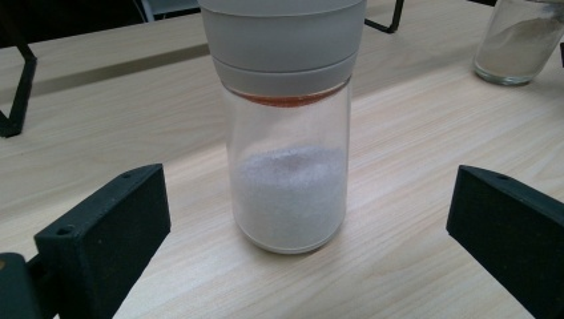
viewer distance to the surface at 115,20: 192.1 centimeters
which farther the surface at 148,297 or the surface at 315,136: The surface at 148,297
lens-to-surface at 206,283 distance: 15.4 centimeters
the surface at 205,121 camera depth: 25.9 centimeters
